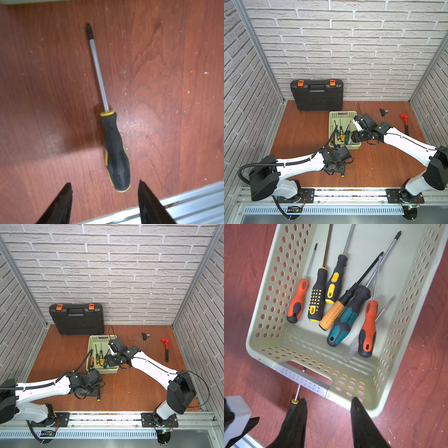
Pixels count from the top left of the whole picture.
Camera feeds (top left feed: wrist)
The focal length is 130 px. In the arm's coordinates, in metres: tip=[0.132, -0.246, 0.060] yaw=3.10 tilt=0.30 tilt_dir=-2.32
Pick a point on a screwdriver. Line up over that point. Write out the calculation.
Screwdriver: pixel (114, 151)
Where the gripper would land: (96, 150)
Offset right in the picture ~ 0.016 m
Offset up in the picture ~ 0.008 m
Picture right, in the arm's axes = (cos(yaw), sin(yaw)) = (cos(3.10), sin(3.10)) = (-0.999, 0.042)
Picture up, in the arm's axes = (-sin(yaw), cos(yaw)) = (-0.042, -0.999)
Move = offset right * picture right + offset up * picture up = 0.016 * (-0.999, 0.042) + 0.008 * (-0.042, -0.999) = (-0.016, -0.007) m
Goal = tip + move = (0.132, -0.246) + (-0.016, -0.007) = (0.116, -0.253) m
Length of the move = sqrt((-0.016)**2 + (-0.007)**2) = 0.017 m
Lined up to begin with (within 0.02 m)? 0.017 < 0.02, so yes
